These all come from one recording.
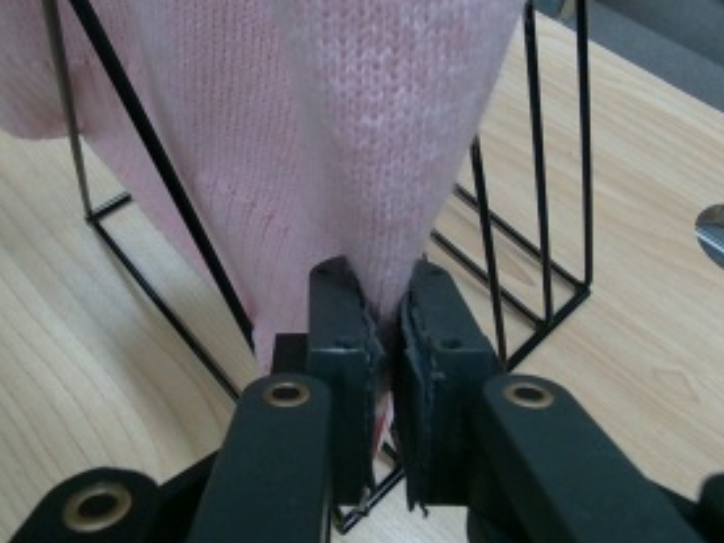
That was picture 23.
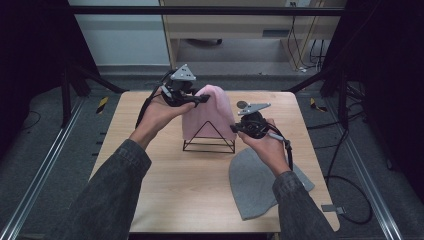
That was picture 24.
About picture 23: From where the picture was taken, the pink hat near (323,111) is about 3 inches away.
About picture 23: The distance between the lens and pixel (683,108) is 14 inches.
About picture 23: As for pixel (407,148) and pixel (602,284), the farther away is pixel (602,284).
